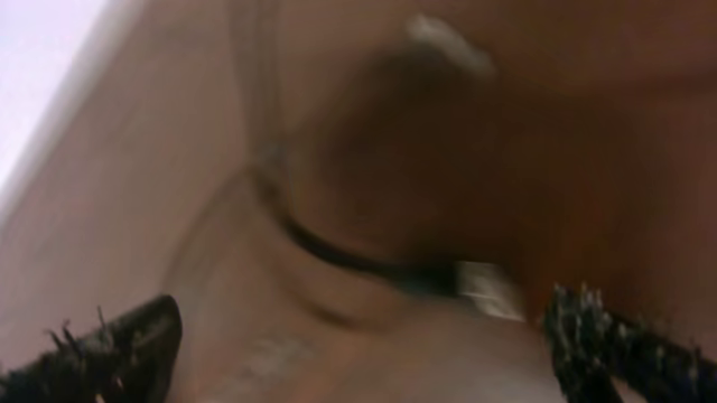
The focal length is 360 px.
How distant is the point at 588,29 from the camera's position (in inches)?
4.57

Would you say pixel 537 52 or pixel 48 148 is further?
pixel 48 148

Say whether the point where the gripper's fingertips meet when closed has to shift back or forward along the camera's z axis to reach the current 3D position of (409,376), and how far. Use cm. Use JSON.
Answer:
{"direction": "forward", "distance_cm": 4.3}

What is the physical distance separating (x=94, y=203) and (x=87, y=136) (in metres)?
0.057

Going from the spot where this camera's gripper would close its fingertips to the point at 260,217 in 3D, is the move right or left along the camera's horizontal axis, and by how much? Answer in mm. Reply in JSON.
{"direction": "left", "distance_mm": 47}

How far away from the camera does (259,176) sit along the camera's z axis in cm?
18.6

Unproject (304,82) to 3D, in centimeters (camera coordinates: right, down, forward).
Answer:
(-2.5, -5.7, 17.6)

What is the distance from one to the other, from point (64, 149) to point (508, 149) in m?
0.347

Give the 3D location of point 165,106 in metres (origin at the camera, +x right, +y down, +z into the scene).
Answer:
(-0.122, -0.060, 0.233)

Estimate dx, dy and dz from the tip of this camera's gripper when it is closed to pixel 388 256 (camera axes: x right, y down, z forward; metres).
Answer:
(0.014, -0.012, 0.051)

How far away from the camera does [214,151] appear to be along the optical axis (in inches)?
8.09

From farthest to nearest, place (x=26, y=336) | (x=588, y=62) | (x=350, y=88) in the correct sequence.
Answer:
(x=26, y=336), (x=350, y=88), (x=588, y=62)

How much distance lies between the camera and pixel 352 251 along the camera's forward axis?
15.5cm

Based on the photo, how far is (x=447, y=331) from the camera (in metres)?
0.132

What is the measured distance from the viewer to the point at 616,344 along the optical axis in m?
0.070

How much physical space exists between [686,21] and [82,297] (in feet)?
1.192

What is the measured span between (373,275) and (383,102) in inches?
2.84

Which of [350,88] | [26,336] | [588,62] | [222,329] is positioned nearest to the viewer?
[588,62]

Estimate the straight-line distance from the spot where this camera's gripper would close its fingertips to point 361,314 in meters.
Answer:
0.057

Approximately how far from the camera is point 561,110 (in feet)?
0.388

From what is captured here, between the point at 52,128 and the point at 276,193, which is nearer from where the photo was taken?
the point at 276,193

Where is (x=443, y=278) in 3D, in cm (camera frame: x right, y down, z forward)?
(3.3, 2.9, 13.4)

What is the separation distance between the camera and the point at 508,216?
12.5 centimetres

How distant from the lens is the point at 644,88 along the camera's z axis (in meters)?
0.108

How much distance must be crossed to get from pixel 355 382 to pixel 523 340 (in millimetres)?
69

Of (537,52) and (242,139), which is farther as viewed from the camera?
(242,139)

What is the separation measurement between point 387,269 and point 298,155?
69 millimetres
